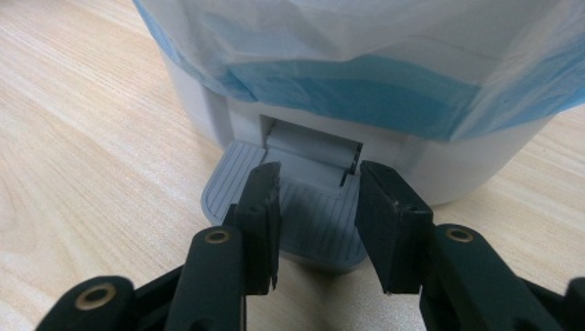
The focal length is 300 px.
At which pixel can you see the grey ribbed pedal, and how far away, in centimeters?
(311,222), 9.6 centimeters

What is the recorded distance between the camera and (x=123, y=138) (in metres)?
0.151

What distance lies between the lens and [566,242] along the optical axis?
0.122 meters

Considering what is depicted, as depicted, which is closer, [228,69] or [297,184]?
[228,69]

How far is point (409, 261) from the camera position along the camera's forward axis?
0.071 meters

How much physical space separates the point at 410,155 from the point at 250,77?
5.1 centimetres

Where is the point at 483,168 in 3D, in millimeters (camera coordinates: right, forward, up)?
(67, 105, -1)

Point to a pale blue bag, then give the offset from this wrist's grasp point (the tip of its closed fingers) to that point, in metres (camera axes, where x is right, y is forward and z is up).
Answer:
(387, 90), offset (0.014, -0.042, 0.024)

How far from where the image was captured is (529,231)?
124 millimetres

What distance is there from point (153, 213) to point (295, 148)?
0.067 metres

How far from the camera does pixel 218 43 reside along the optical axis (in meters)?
0.062

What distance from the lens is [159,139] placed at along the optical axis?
0.151m

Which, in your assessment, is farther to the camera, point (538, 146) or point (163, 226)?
point (538, 146)

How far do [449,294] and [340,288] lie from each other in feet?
0.188

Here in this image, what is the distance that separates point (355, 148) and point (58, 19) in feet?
0.820

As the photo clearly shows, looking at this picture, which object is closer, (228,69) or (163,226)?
(228,69)

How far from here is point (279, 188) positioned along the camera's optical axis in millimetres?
103

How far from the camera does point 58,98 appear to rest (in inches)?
6.63

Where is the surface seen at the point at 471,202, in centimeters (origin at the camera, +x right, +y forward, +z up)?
(7.9, 13.2, -1.6)
